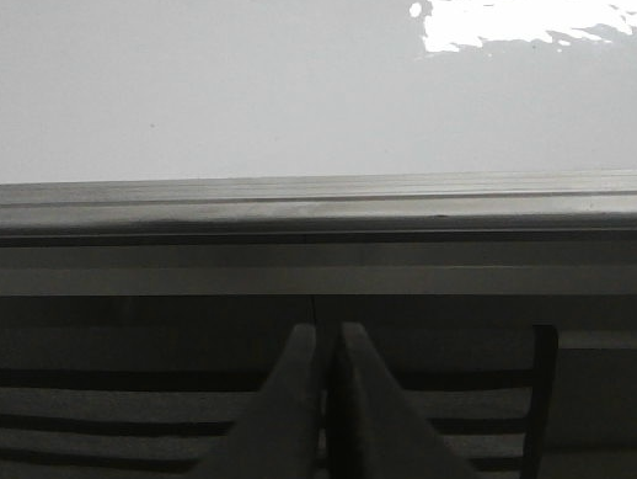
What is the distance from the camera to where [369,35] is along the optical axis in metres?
0.237

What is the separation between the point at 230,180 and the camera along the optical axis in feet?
0.781

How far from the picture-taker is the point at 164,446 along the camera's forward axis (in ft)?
1.251

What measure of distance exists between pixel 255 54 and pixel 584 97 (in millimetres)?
129

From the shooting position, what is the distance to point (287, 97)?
239 millimetres

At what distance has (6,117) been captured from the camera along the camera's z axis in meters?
0.256

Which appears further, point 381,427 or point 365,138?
point 365,138

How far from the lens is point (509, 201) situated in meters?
0.222

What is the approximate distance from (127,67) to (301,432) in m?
0.213

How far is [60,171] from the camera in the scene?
249 millimetres

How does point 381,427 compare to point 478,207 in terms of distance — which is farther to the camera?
point 478,207

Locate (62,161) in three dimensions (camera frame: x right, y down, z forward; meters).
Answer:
(-0.105, -0.032, 0.250)

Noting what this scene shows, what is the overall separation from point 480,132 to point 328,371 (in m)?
0.151

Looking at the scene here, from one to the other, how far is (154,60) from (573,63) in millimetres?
167

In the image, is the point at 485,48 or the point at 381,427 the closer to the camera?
the point at 381,427

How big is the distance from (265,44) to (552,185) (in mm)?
125

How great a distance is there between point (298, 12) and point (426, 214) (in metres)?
0.098

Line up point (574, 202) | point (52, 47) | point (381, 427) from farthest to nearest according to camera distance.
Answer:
point (52, 47) > point (574, 202) > point (381, 427)

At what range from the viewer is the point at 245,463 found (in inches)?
2.80

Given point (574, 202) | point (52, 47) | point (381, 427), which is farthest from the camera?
point (52, 47)

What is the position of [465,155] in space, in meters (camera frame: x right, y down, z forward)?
(0.055, -0.031, 0.226)

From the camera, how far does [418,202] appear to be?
0.744ft

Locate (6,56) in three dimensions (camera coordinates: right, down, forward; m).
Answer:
(-0.134, -0.079, 0.260)
